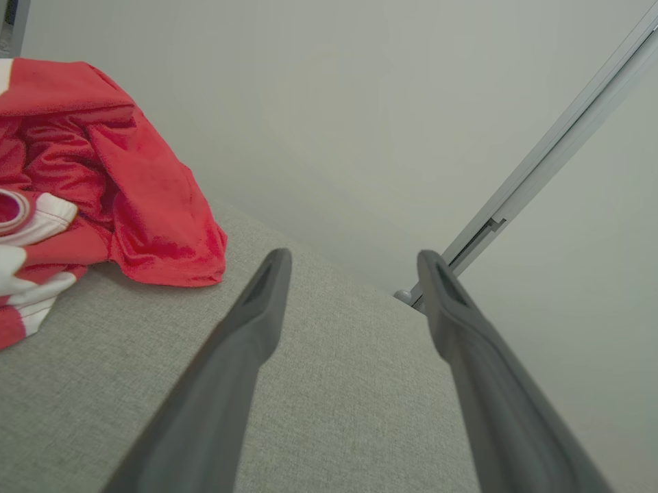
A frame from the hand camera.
camera-to-point 510,313 minus camera-to-point 66,414?
(A) 101.6 centimetres
(B) 184.0 centimetres
(C) 333.3 centimetres
(D) 56.1 centimetres
D
Between point 107,316 and point 187,281, which is nearer the lens?
(A) point 107,316
(B) point 187,281
A
Is the gap between the camera and point 291,428 smaller than 59 centimetres?
(A) No
(B) Yes
B
Which object has the greater depth, point 120,272 or point 656,102?
(A) point 656,102
(B) point 120,272
A
Measure point 291,428 to point 120,272, straight line.
(A) 5.0 centimetres
(B) 17.2 centimetres
(C) 9.3 centimetres
(D) 2.7 centimetres
B
